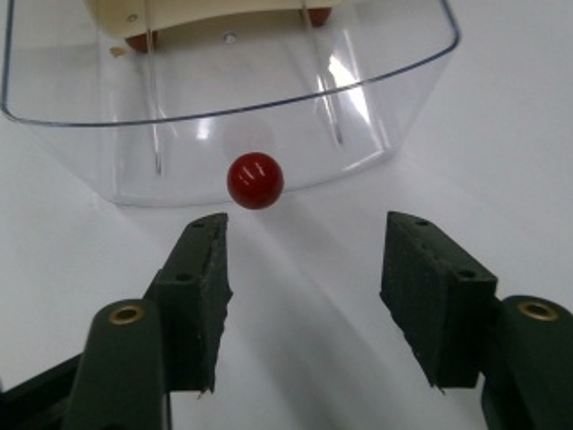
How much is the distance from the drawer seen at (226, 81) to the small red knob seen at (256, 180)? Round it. About 10cm, straight-line.
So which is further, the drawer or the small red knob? The more distant is the drawer.
